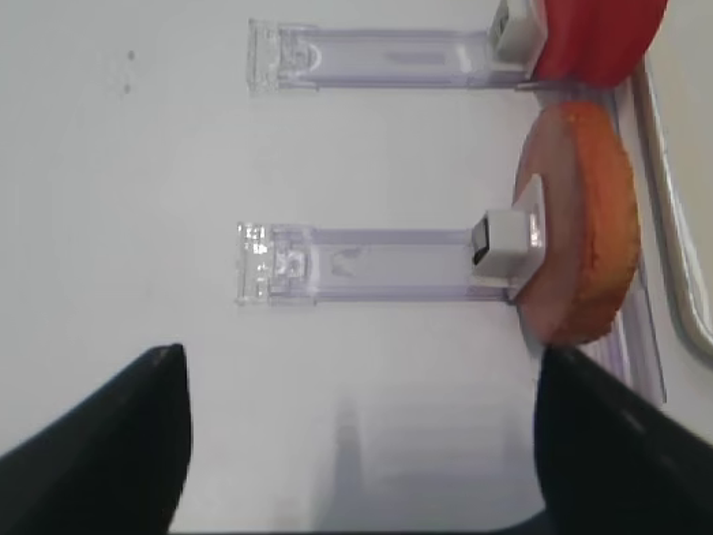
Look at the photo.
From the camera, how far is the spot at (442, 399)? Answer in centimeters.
29.6 cm

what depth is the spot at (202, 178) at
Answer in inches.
12.8 in

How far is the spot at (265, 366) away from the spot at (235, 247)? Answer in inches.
2.3 in

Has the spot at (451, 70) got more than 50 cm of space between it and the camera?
no

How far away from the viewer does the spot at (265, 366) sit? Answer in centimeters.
29.8 cm

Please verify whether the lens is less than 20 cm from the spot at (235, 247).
no

